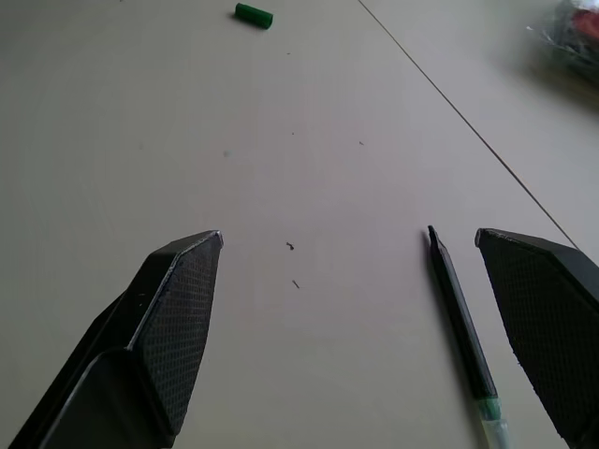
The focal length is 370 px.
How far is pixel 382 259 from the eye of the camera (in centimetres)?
21.6

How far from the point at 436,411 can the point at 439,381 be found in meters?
0.01

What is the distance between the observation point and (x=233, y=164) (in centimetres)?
23.8

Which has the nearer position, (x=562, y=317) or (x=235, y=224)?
(x=562, y=317)

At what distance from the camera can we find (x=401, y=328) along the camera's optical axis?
0.19 m

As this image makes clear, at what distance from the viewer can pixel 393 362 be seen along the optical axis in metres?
0.18

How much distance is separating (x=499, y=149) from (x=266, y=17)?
0.22 metres

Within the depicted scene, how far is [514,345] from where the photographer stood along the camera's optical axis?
0.08m

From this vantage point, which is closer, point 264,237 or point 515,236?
point 515,236

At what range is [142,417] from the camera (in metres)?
0.06

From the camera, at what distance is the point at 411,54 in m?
0.34

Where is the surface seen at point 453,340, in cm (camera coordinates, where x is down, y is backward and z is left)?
(6.2, -19.5, -8.5)

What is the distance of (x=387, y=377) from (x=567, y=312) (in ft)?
0.42

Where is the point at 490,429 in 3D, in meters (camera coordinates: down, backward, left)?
(0.097, -0.171, -0.092)

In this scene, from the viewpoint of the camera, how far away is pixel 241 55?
0.30 metres

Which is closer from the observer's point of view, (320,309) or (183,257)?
(183,257)

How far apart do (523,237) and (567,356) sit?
3.0cm

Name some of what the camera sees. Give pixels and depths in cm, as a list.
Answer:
- marker (460, 322): 19.8 cm
